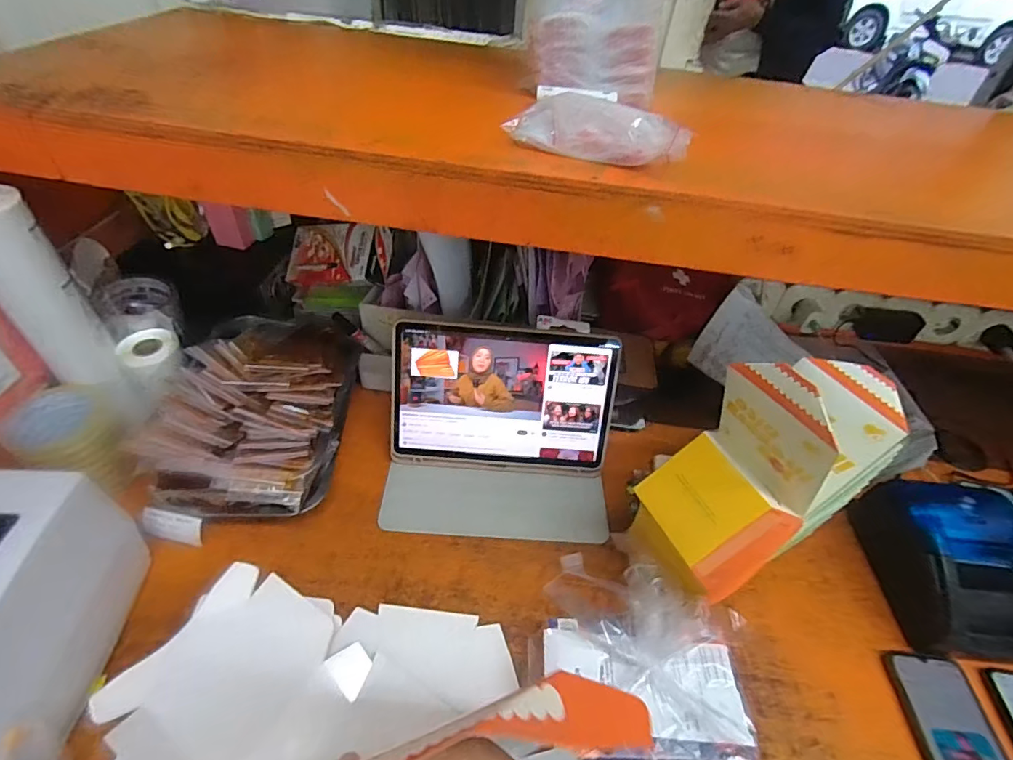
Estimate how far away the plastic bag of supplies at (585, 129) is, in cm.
42.2
